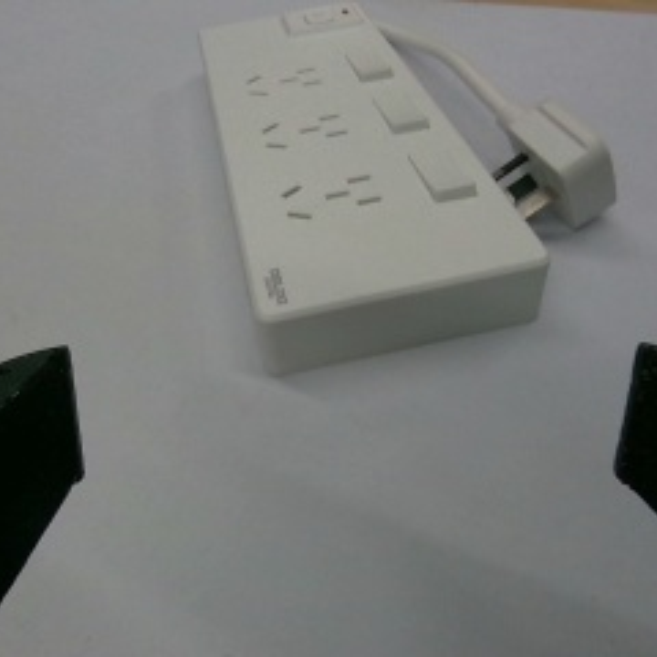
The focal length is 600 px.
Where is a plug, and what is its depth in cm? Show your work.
Position in the image: (559, 143)
Edges: (537, 108), (600, 211)
Size in pixels = √((600 − 537)² + (211 − 108)²) = 121 px
True size ≈ 4.0 cm
Depth = focal length × true size ÷ size in pixels = 600 × 4.0 ÷ 121 = 19.8 cm
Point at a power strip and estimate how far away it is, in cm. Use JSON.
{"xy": [398, 261], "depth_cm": 17.3}
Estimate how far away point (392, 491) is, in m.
0.151
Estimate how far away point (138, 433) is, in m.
0.171
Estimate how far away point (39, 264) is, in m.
0.228
